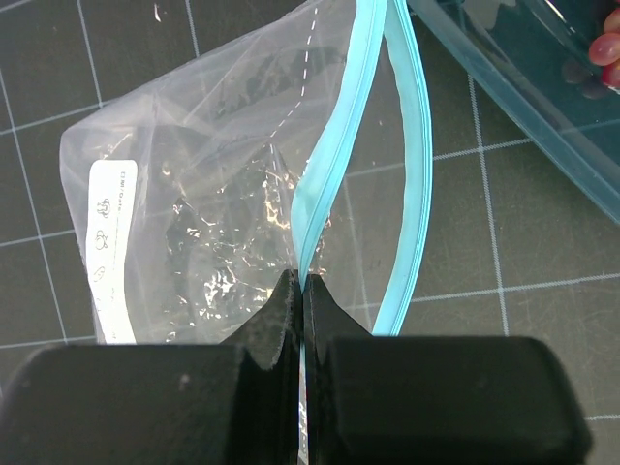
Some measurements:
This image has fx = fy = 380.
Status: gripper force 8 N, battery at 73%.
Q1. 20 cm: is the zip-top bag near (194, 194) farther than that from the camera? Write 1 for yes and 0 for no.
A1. 1

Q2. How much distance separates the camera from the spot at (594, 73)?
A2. The range from the camera to the spot at (594, 73) is 25.9 cm.

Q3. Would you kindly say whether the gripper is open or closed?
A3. It is closed.

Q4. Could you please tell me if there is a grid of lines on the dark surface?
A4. Yes, there is.

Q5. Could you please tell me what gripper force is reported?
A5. The reported gripper force is 8 N.

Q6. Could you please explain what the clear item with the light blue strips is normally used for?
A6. It is normally used for storing food or other small items in a sealed pouch.

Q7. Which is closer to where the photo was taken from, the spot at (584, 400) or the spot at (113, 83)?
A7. Of the spot at (584, 400) and the spot at (113, 83), the camera is closer to the spot at (584, 400).

